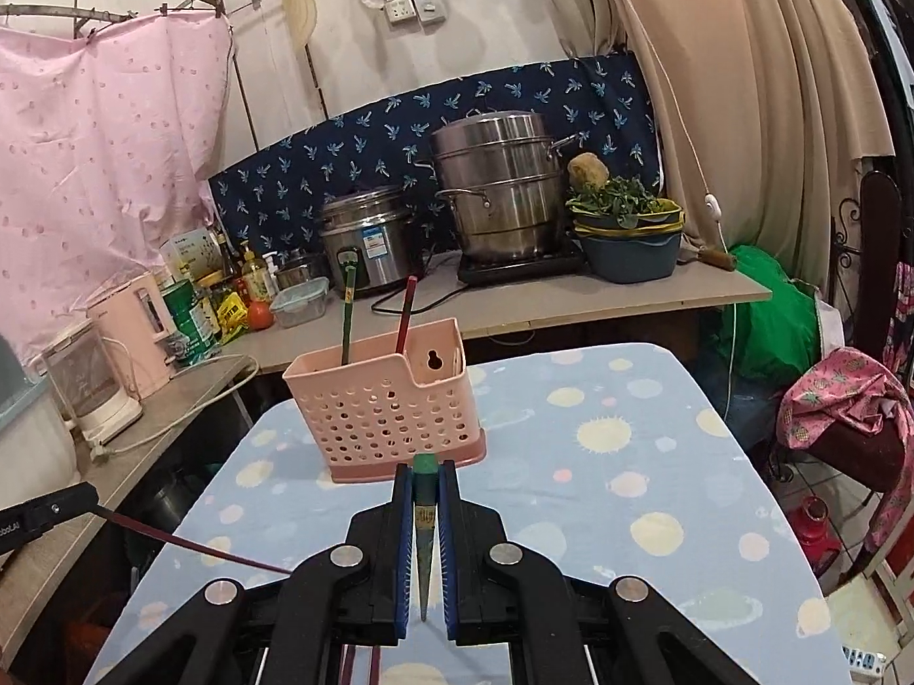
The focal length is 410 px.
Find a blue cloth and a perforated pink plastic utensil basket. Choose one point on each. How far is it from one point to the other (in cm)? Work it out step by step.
Blue cloth: at (268, 198), depth ≈ 120.1 cm
Perforated pink plastic utensil basket: at (385, 407), depth ≈ 40.9 cm
Difference in the image plane ≈ 80.1 cm
Depth difference = 120.1 - 40.9 = 79.2 cm
Distance = √(difference in the image plane² + depth difference²) = √(80.1² + 79.2²) = 112.6 cm
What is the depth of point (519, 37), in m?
0.92
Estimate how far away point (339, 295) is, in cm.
110.7
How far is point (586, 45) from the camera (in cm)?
84.4
